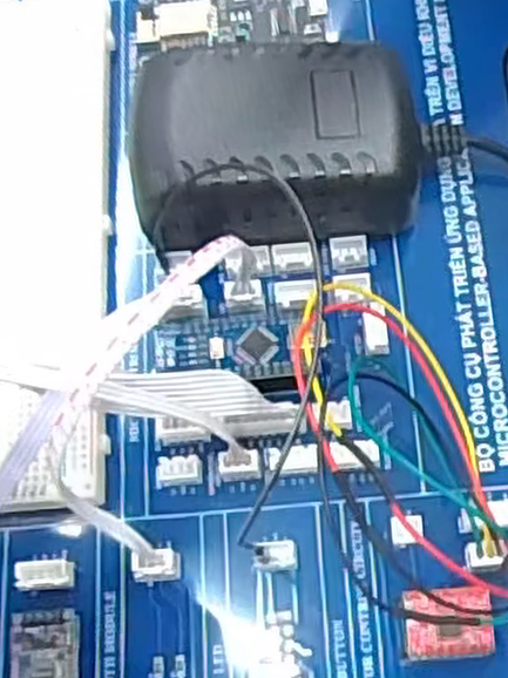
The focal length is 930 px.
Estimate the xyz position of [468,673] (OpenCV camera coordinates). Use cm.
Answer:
(5.3, 8.3, 22.3)

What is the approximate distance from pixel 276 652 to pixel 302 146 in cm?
13.0

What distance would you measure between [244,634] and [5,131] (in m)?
0.168

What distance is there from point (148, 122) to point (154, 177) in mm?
16

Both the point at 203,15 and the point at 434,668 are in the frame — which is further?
the point at 203,15

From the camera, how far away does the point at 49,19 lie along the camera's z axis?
0.996 ft

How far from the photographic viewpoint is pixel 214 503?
247 millimetres

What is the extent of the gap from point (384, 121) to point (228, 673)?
5.83 inches

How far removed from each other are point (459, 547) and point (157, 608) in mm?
79

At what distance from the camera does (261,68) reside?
0.252 metres

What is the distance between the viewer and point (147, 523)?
247 millimetres

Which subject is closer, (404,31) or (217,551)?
(217,551)

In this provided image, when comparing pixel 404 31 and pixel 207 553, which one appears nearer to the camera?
pixel 207 553

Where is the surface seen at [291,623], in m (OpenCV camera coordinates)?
(0.010, 0.072, 0.232)

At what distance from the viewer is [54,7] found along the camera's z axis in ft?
0.998

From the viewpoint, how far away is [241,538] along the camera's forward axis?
0.792 feet

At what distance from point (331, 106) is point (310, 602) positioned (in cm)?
13.0

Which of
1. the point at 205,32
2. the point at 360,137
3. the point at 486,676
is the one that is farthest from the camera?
the point at 205,32

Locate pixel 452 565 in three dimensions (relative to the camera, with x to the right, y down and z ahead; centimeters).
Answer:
(5.0, 5.8, 23.1)

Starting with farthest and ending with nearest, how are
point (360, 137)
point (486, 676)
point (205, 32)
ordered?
point (205, 32), point (360, 137), point (486, 676)

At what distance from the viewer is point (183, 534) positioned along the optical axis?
245 mm

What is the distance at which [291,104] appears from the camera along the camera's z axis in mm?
248

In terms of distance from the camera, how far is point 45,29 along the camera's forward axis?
303 millimetres
